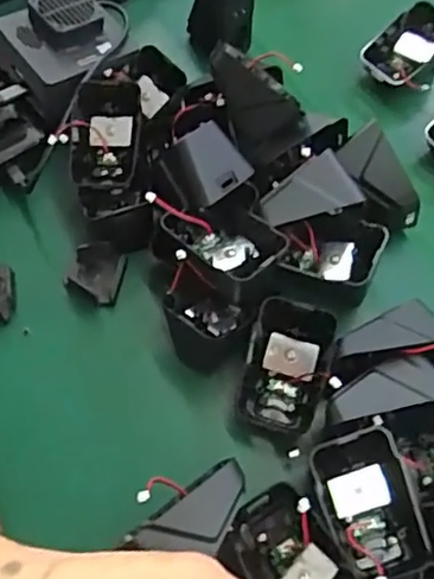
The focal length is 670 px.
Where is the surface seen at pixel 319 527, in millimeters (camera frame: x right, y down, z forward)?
(49, 114, 337)

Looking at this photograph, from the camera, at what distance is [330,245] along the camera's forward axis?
0.421m

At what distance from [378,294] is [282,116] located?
12.8 cm

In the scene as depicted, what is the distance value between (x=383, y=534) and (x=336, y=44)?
1.275m

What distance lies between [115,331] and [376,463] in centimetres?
16.8

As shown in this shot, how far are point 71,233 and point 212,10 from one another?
0.197 metres

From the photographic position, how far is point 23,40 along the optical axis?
0.444 meters

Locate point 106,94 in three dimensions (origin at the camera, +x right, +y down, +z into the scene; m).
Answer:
(-0.072, -0.127, 0.425)

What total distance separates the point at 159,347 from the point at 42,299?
3.14 inches

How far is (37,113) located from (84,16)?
7.4 centimetres

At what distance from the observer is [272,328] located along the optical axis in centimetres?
38.6

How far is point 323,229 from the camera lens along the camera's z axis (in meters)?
0.423

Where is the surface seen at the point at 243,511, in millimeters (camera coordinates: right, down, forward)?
(13, 112, 353)

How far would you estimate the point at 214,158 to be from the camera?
38.2 cm

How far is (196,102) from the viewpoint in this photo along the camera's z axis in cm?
44.1

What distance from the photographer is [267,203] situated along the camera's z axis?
408 millimetres

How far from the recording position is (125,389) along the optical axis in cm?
40.0

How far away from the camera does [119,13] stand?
0.480m
